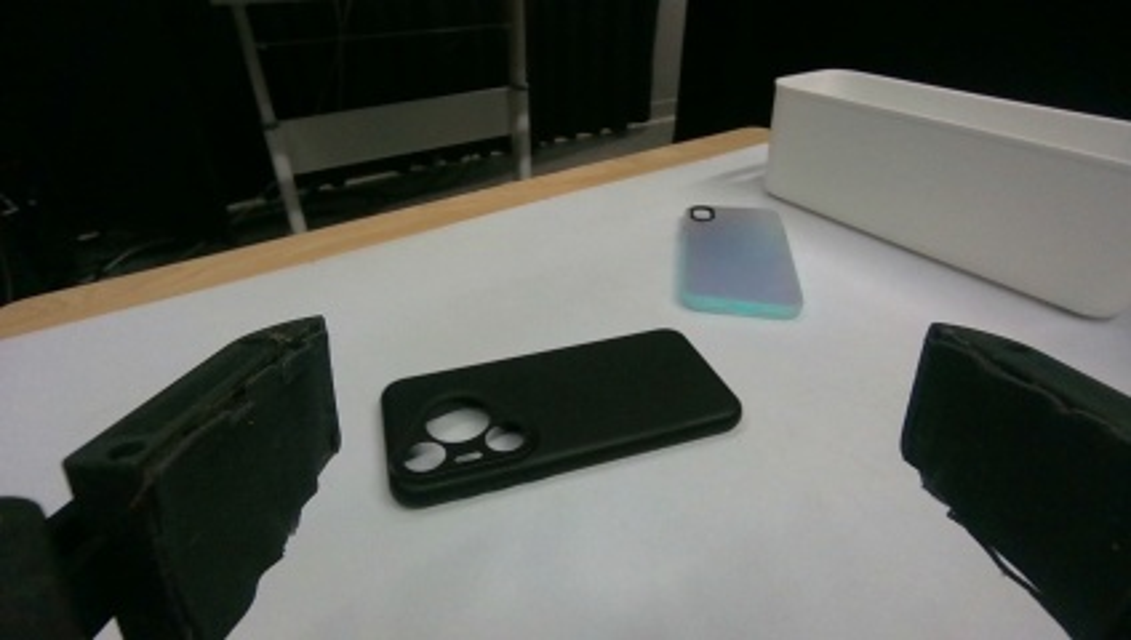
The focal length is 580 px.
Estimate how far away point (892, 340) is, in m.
0.336
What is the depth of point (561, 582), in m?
0.210
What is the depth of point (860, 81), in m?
0.498
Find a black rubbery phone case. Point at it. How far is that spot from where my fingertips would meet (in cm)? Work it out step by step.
Where the fingertips would meet: pixel (614, 359), depth: about 11.4 cm
Black rubbery phone case: pixel (601, 401), depth: about 27.5 cm
Forward = object depth - fingertip depth = 27.5 - 11.4 = 16.1 cm
Right of the fingertips: about 0.7 cm
Down from the fingertips: about 3.1 cm
Distance = sqrt(forward^2 + right^2 + down^2) = sqrt(16.1^2 + 0.7^2 + 3.1^2) = 16.4 cm
